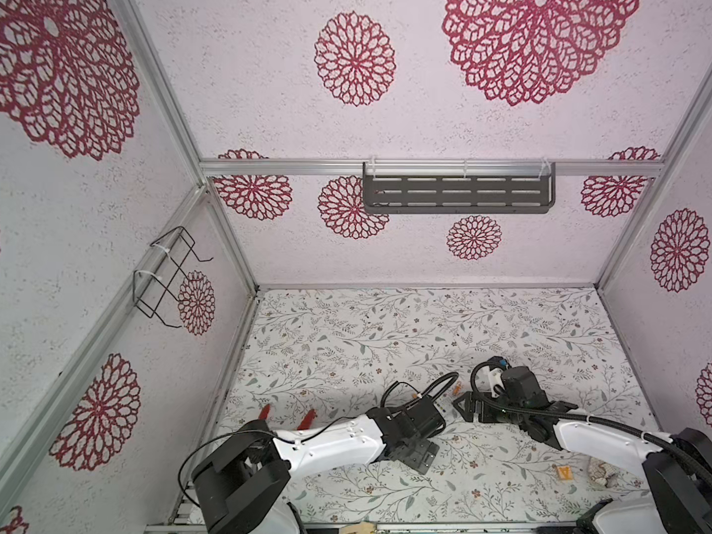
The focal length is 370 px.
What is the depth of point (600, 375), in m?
1.023
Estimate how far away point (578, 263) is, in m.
1.227
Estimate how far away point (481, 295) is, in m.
1.222
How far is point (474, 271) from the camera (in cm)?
125.3
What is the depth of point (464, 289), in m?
1.245
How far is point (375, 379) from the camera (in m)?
1.015
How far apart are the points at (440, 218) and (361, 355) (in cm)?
46.6
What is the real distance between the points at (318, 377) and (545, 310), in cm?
72.5
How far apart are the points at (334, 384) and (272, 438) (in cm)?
53.5
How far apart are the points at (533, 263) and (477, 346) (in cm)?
36.7
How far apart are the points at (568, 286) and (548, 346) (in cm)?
29.6
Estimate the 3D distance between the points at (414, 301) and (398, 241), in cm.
19.7
